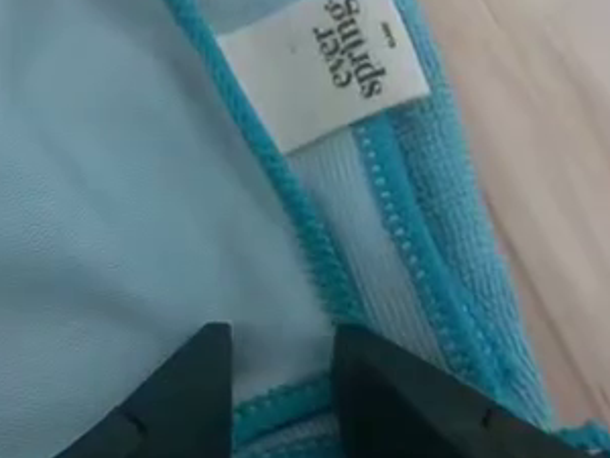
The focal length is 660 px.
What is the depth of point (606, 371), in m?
0.14
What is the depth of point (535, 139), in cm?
16.0
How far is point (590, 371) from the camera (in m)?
0.13
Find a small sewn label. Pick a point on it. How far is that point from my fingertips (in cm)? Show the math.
Where the fingertips would meet: at (285, 346), depth ≈ 10.9 cm
Small sewn label: at (334, 60), depth ≈ 12.4 cm
Forward = object depth - fingertip depth = 12.4 - 10.9 = 1.5 cm
Right of the fingertips ≈ 1.1 cm
Down from the fingertips ≈ -5.1 cm
Distance = sqrt(forward^2 + right^2 + down^2) = sqrt(1.5^2 + 1.1^2 + (-5.1)^2) = 5.4 cm
